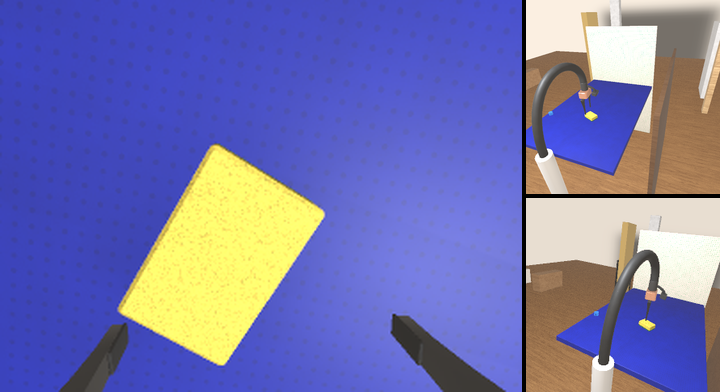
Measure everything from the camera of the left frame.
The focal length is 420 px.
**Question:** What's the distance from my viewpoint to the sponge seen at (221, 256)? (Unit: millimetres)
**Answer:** approximately 182 mm

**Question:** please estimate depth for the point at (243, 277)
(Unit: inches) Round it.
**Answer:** approximately 7 in

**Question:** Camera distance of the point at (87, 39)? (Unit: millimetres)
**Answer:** approximately 193 mm

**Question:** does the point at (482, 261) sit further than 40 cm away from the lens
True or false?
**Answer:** false

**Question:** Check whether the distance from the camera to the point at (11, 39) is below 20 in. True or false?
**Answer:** true

